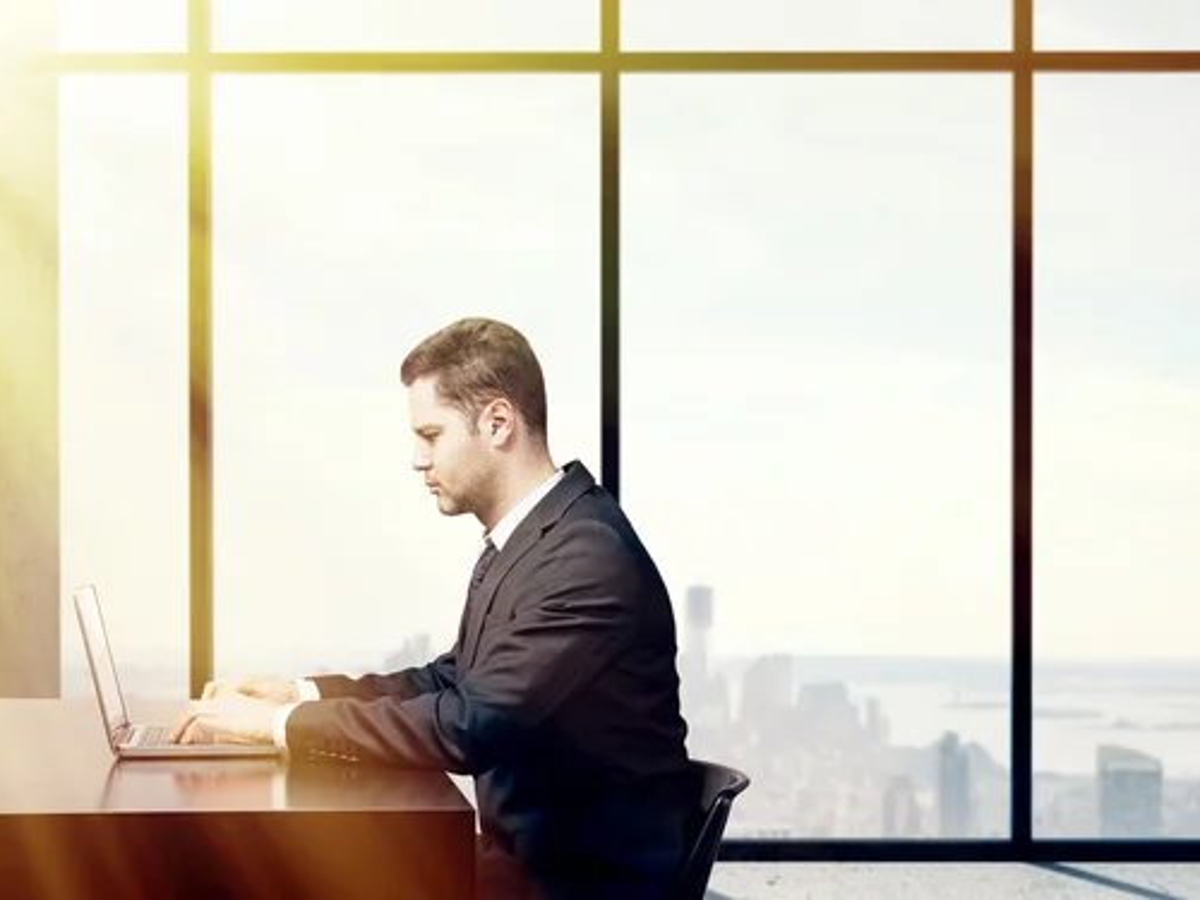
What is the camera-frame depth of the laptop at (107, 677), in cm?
262.3
